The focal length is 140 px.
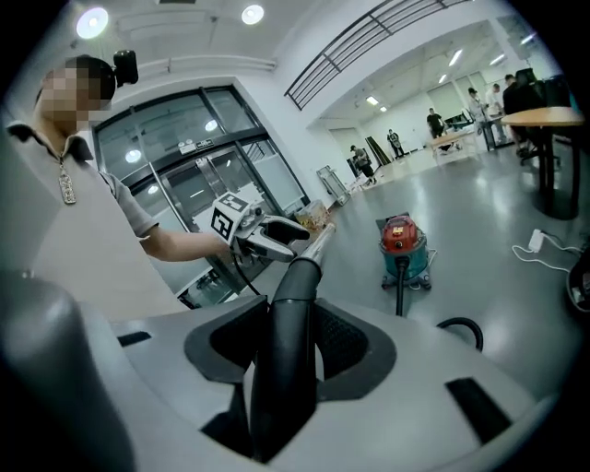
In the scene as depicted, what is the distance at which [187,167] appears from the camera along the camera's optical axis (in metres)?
2.09

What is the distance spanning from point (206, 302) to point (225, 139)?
321.7 centimetres

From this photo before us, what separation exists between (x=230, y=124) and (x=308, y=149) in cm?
211.0

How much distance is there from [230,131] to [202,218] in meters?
2.20

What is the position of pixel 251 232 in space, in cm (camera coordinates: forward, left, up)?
(27.0, 7.8, -0.4)

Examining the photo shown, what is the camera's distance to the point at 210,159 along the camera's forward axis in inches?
91.63

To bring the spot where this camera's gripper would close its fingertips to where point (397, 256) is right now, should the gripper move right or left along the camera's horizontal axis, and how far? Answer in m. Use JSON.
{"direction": "right", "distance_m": 0.695}

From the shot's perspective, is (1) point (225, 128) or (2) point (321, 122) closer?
(1) point (225, 128)

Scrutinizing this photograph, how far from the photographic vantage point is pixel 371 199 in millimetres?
2800

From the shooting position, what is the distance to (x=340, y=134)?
485.7 cm

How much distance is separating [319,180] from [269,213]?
1.66 m

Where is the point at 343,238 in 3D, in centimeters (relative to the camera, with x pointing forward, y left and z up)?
(208.4, -81.9, -11.7)

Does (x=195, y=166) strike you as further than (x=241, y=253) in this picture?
Yes

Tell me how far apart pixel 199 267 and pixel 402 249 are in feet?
8.84

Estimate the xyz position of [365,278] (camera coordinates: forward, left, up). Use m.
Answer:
(1.172, -0.698, -0.448)

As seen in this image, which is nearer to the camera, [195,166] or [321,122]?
[195,166]

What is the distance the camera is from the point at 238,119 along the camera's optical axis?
291.0cm

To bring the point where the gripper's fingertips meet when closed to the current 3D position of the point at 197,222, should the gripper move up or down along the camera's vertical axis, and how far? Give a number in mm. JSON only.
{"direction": "up", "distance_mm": 192}

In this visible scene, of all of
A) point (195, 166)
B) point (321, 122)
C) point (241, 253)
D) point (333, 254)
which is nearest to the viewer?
point (241, 253)

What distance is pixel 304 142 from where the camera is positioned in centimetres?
343.9

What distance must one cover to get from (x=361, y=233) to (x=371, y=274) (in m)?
0.85

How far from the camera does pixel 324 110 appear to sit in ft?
9.67

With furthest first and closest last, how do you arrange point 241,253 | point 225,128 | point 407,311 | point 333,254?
point 225,128 → point 333,254 → point 407,311 → point 241,253

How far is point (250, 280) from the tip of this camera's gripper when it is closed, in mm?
2700

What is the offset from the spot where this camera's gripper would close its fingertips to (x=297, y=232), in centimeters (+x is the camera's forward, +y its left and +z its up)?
(20.9, -2.2, 4.9)

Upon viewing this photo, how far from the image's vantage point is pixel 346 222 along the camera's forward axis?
254.7 cm

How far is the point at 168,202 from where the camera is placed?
6.101 feet
